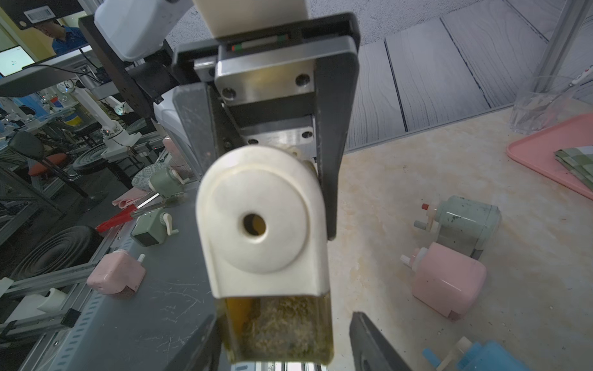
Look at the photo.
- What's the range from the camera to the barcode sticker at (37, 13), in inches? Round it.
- Approximately 18 in
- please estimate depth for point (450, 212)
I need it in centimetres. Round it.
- Approximately 32 cm
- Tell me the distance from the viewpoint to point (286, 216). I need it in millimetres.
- Approximately 72 mm
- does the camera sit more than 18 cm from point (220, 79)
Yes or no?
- No
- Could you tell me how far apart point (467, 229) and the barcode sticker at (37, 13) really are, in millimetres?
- Approximately 907 mm
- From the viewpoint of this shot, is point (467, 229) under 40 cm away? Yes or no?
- Yes
